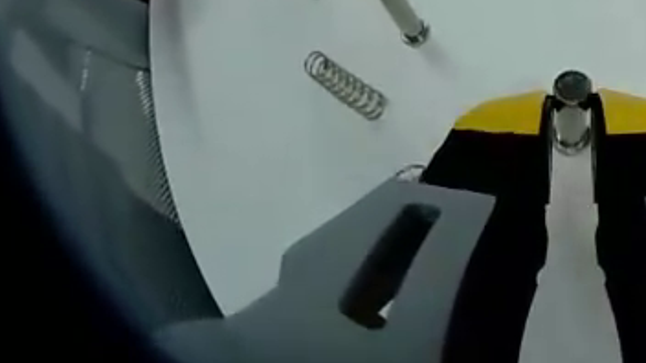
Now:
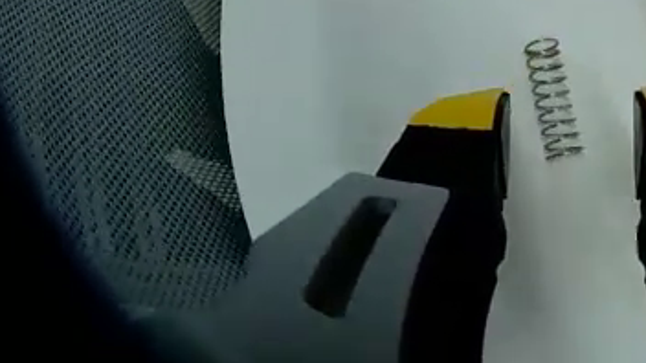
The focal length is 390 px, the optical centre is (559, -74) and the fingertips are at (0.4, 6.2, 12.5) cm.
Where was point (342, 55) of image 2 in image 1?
[270, 230]
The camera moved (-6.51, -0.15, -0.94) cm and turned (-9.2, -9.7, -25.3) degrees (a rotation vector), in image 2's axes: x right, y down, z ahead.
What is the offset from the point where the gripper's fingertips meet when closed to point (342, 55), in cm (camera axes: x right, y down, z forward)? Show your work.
In image 1: (270, 230)
Lens distortion: too large to triangulate
Depth by eye ≈ 15.3 cm
Right of the camera ≈ -10.1 cm
Down from the camera ≈ 6.0 cm
Offset = (right, down, depth) − fingertips = (-10.1, 6.0, 15.3) − (0.4, 6.2, 12.5) = (-10.5, -0.2, 2.8) cm
If I closed now, would that point be between the fingertips? no
